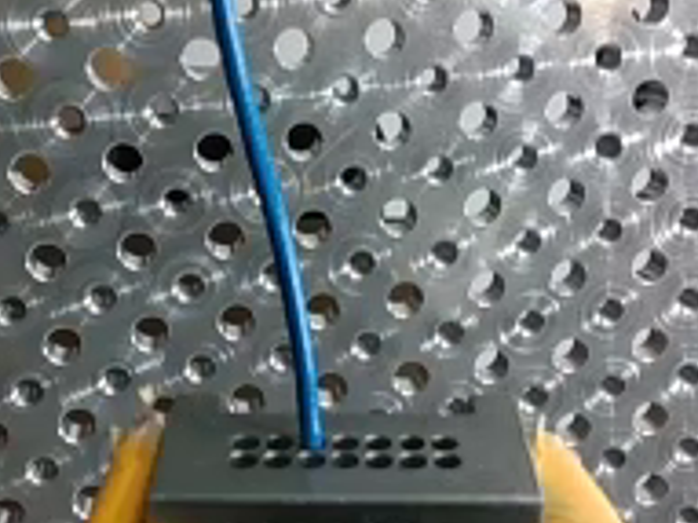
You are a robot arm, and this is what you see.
depth at the spot at column 268, row 20:
23.8 cm
the spot at column 12, row 192 observed depth:
23.9 cm
lens-to-spot at column 579, row 111 distance:
25.6 cm
straight-line distance the spot at column 12, row 192 to the spot at column 286, row 96:
6.3 cm
the spot at column 480, row 1 camera distance:
24.4 cm
the spot at column 286, row 96 depth from viewpoint:
24.3 cm
the spot at column 473, row 126 depth:
25.7 cm
estimated depth of the spot at column 93, row 385:
25.3 cm
